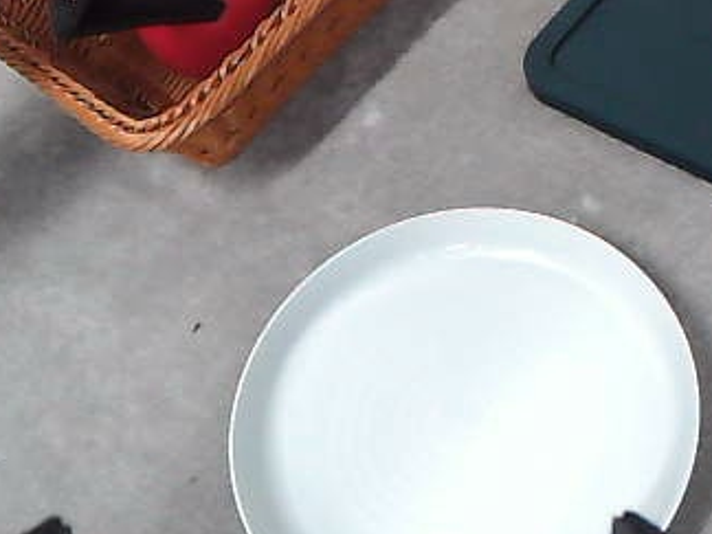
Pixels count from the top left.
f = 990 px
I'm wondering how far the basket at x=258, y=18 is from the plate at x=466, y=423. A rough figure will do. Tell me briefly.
approx 23 cm
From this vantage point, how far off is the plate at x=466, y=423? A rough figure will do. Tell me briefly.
Close to 39 cm.
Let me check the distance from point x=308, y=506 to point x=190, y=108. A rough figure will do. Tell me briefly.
Roughly 19 cm in a straight line.
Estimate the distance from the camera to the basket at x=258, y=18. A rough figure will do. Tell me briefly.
It's about 50 cm away.
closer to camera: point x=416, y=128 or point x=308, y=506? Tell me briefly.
Point x=308, y=506 is nearer the lens.
